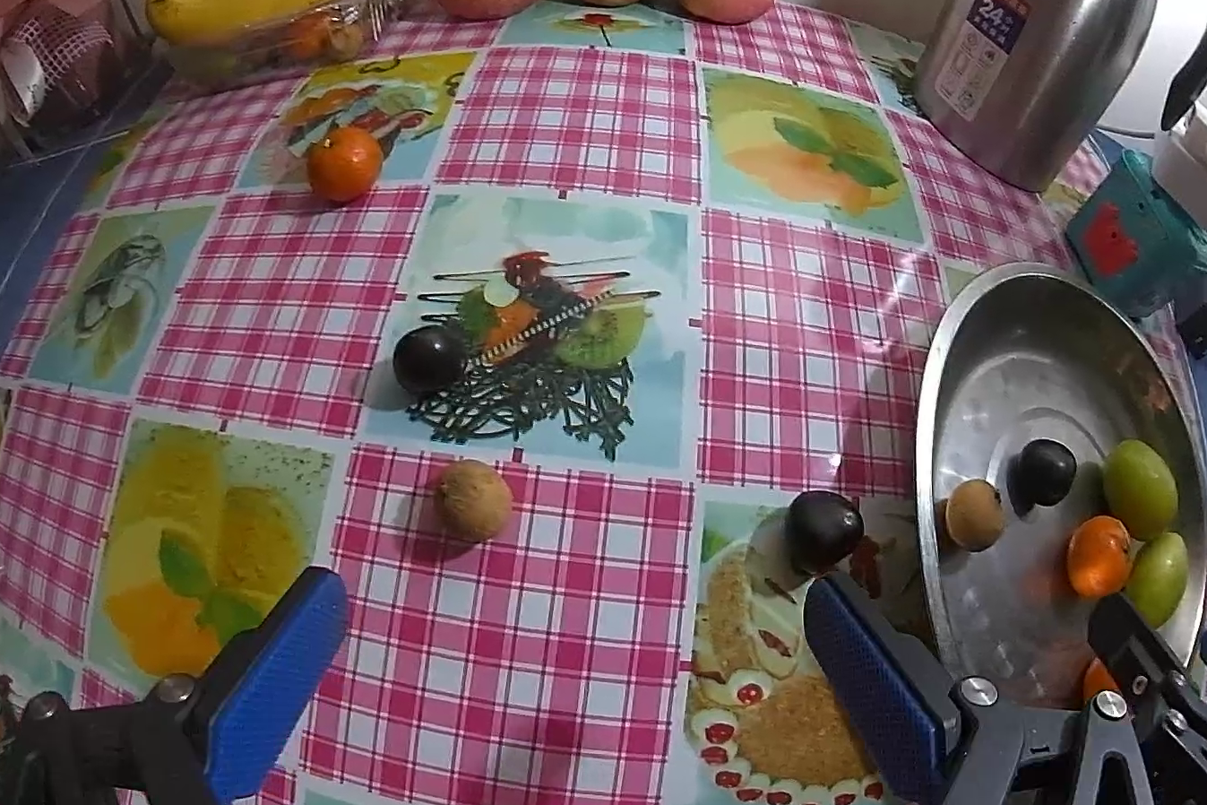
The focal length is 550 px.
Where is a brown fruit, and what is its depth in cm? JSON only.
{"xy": [475, 501], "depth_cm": 16.0}
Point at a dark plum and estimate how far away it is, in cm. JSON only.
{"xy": [430, 359], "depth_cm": 18.2}
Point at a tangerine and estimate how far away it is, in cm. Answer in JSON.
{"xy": [345, 165], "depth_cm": 21.2}
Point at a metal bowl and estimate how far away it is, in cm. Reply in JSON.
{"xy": [1011, 353], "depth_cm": 19.9}
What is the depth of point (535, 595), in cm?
17.2
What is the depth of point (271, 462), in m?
0.189
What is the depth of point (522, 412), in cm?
19.5
